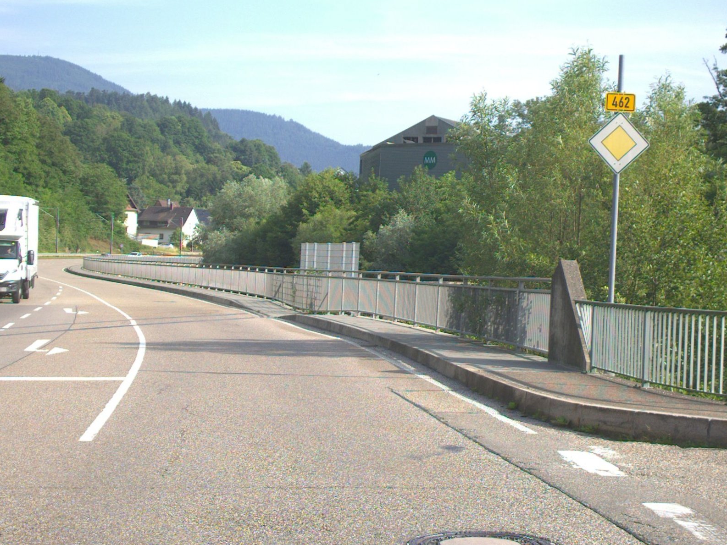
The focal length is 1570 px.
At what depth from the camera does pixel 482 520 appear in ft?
31.5

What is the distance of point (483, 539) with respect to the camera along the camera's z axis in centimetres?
905

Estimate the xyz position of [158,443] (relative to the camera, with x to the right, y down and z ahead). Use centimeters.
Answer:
(-179, 149, 1373)

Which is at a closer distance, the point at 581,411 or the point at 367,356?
the point at 581,411

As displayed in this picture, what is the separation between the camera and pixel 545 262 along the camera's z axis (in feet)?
81.3

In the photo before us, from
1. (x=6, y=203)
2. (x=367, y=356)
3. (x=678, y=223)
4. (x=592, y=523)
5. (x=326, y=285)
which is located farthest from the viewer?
(x=6, y=203)

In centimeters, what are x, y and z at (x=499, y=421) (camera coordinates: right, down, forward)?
(140, 153, 1626)

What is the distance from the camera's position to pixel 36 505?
10.0m

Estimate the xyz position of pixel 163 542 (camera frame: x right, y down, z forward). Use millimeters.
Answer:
(-1121, 1509, 8841)

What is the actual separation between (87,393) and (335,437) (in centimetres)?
594

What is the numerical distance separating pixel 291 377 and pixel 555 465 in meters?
10.1

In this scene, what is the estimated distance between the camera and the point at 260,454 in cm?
1296

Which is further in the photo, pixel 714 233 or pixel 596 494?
pixel 714 233

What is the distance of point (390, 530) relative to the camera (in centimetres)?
920

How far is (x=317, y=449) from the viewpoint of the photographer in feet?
44.1

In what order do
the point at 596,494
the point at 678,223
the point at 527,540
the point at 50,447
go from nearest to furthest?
the point at 527,540
the point at 596,494
the point at 50,447
the point at 678,223

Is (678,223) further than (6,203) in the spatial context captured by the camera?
No

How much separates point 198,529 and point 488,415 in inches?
310

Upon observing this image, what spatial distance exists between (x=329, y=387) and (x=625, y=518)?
10885 millimetres

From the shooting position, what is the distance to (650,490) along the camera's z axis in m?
11.2

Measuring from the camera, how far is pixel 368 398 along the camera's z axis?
1893 cm

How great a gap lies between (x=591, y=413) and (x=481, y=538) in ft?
20.6

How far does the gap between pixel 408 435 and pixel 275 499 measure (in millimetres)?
4370
